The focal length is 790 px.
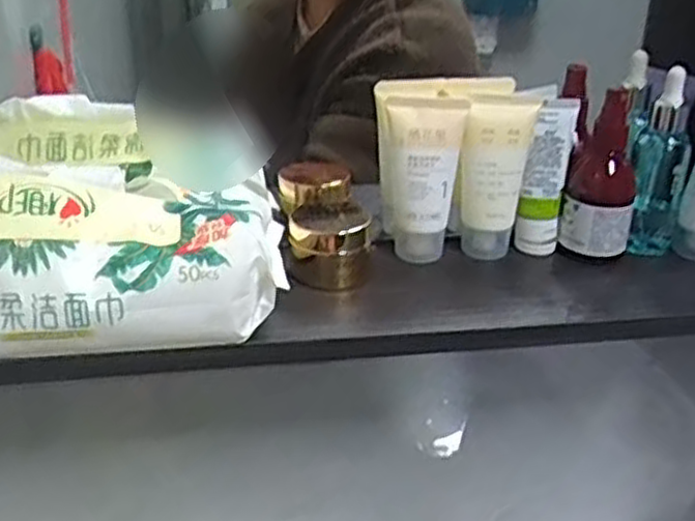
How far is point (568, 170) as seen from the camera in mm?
515

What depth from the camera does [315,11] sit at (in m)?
1.03

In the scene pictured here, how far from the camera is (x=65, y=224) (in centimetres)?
40.6

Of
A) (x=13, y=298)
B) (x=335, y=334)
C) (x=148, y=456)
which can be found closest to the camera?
(x=13, y=298)

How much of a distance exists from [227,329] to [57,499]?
0.34m

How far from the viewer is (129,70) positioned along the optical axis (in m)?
2.10

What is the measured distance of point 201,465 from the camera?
0.68 metres

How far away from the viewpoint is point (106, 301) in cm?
39.8

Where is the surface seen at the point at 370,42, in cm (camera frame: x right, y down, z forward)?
(2.7, -25.3, 92.2)

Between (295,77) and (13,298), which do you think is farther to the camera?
(295,77)

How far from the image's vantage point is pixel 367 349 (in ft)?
1.45

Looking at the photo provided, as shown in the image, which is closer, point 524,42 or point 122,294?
point 122,294

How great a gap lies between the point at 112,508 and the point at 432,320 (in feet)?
1.21

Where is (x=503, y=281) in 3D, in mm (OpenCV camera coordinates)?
(102, 14, 514)

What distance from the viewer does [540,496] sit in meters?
0.77

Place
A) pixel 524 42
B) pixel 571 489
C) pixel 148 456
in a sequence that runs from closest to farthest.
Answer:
pixel 148 456
pixel 571 489
pixel 524 42

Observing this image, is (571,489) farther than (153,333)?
Yes

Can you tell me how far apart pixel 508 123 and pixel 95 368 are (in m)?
0.28

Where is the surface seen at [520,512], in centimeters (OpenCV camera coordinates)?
(17.0, 24.8, 77.3)

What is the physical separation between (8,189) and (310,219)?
7.30 inches

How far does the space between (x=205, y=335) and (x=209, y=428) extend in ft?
0.91

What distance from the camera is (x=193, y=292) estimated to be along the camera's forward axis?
0.40 metres

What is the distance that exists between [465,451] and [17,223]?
498 mm
